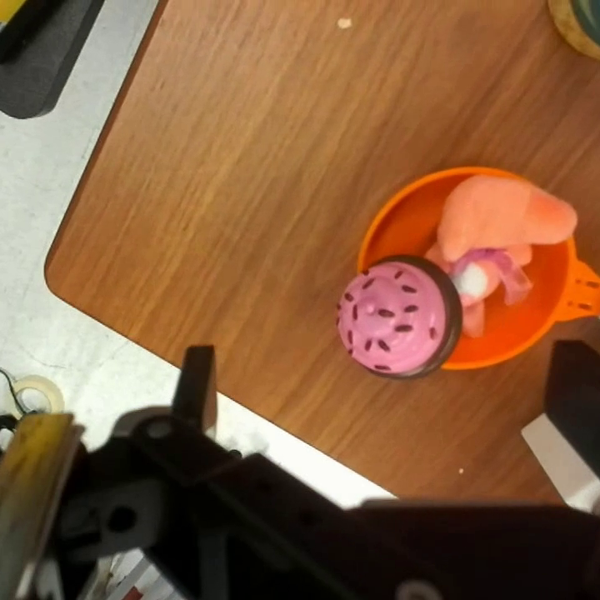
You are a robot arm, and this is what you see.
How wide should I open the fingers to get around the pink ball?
~4.7 cm.
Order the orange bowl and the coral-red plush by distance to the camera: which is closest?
The coral-red plush.
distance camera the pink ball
~22.2 cm.
